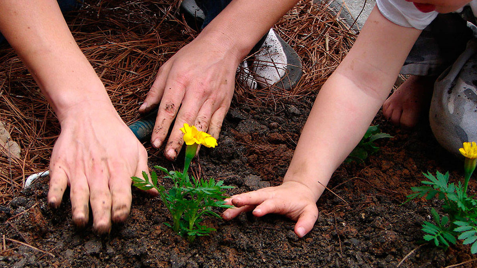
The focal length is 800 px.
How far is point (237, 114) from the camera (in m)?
0.983
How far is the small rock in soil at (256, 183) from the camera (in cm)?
88.4
